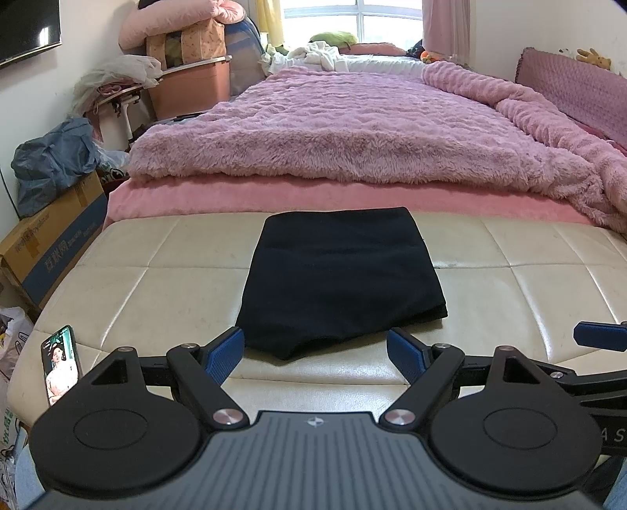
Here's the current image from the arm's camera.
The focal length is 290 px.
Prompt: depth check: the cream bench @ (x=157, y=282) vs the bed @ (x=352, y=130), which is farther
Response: the bed

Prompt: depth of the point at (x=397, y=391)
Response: 27 cm

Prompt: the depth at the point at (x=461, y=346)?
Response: 30 cm

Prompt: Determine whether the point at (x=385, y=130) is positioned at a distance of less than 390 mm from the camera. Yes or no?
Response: no

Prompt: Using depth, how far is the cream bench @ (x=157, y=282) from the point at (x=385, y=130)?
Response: 51 cm

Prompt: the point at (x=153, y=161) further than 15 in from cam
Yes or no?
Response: yes

